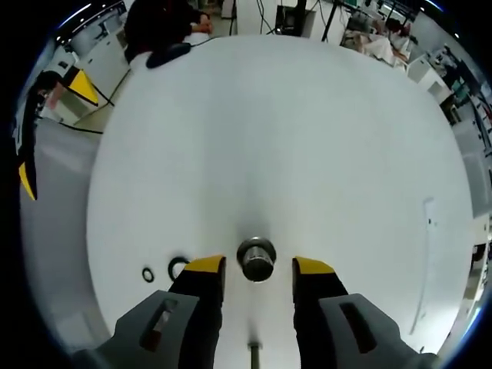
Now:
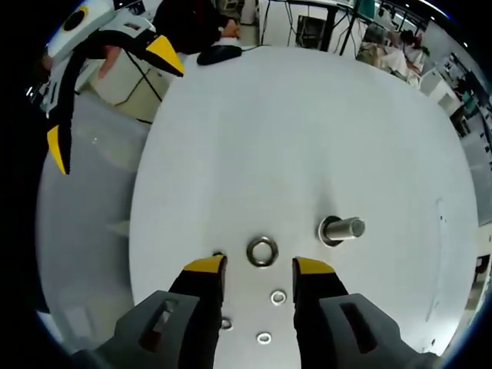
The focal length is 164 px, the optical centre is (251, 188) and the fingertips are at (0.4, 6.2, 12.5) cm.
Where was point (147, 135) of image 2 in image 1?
[98, 148]
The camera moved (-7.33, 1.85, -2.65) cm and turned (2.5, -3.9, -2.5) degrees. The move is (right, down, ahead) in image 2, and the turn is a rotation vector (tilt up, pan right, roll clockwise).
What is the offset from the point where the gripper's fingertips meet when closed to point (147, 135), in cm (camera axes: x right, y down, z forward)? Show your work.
Same point in image 1: (98, 148)
Lens distortion: too large to triangulate
Depth by eye ≈ 23.6 cm
Right of the camera ≈ -18.5 cm
Down from the camera ≈ -9.3 cm
From the fingertips = (right, down, depth) − fingertips = (-18.5, -9.3, 23.6) − (0.4, 6.2, 12.5) = (-18.9, -15.5, 11.1) cm
Would the fingertips close on that exact spot? no
